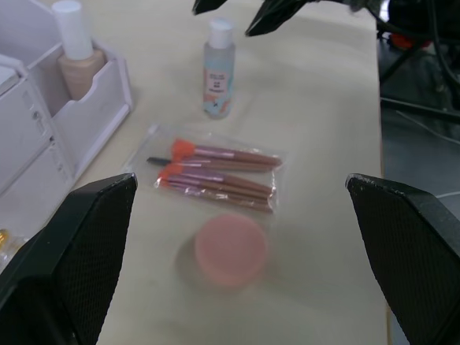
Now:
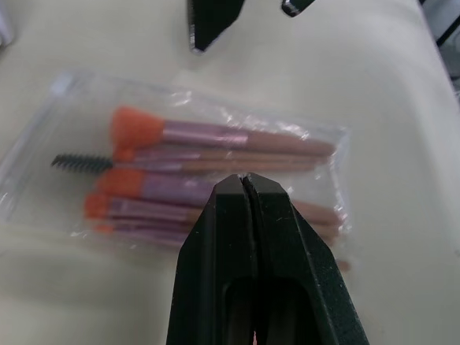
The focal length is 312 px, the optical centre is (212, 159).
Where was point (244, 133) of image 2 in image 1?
[233, 152]
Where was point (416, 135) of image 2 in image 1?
[337, 158]
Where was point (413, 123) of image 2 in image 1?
[339, 151]
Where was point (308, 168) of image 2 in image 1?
[263, 169]
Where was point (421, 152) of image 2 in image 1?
[336, 166]
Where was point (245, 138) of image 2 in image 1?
[232, 154]
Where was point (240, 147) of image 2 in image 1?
[230, 158]
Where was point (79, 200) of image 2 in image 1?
[156, 175]
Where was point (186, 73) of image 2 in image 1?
[211, 124]
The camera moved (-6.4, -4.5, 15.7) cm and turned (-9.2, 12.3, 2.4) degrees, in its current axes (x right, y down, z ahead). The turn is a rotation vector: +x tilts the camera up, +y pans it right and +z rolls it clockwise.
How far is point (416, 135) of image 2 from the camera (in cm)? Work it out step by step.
Same point in image 1: (337, 158)
Lens distortion: small
Without the rotation = (337, 158) rotated by (9.2, -12.3, -2.4) degrees = (264, 105)
Shift in x = 264 − 416 = -152 px
Pixels from centre = 264 − 212 = 52 px
Depth = (focal length × move right − pixels from centre × move ahead) / shift = (312 × (-6.4) − 52 × 15.7) / (-152) = (-1996.8 − 816.4) / (-152) = -2813.2 / (-152) = 18.5 cm
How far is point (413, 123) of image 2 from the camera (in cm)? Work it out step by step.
Same point in image 1: (339, 151)
Lens distortion: small
Without the rotation = (339, 151) rotated by (9.2, -12.3, -2.4) degrees = (266, 98)
Shift in x = 266 − 413 = -147 px
Pixels from centre = 266 − 212 = 54 px
Depth = (focal length × move right − pixels from centre × move ahead) / shift = (312 × (-6.4) − 54 × 15.7) / (-147) = (-1996.8 − 847.8) / (-147) = -2844.6 / (-147) = 19.4 cm
